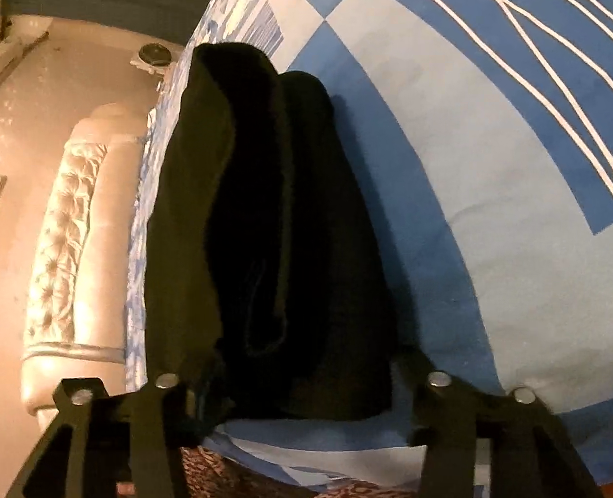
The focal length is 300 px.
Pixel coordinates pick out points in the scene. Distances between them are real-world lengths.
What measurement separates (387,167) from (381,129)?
0.020 meters

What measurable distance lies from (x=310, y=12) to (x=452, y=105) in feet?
0.579

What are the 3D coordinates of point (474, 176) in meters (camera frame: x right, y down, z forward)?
(0.055, -0.024, 0.086)

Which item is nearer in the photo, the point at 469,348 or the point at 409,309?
the point at 469,348

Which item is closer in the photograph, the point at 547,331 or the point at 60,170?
the point at 547,331

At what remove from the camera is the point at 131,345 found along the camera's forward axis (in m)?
0.968

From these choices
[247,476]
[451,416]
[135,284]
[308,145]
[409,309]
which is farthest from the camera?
[135,284]

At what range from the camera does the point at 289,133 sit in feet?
0.384

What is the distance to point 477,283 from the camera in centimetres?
8.2

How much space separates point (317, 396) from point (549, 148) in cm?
11.2

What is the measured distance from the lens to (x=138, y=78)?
6.771ft

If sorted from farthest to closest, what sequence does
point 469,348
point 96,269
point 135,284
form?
point 96,269
point 135,284
point 469,348

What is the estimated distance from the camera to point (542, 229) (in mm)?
66

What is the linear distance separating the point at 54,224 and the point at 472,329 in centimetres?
178.5

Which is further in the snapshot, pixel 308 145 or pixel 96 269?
pixel 96 269

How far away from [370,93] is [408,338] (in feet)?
0.368

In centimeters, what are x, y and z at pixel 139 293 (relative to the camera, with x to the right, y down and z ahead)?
(-53.2, 14.2, 85.1)

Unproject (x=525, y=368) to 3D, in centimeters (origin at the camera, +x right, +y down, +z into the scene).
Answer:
(6.2, 3.4, 6.4)

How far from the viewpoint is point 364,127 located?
0.132 m

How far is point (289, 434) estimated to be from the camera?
15.0cm

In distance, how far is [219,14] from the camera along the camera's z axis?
58.8 cm

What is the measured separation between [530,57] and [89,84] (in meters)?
2.920

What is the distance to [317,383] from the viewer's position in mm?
99
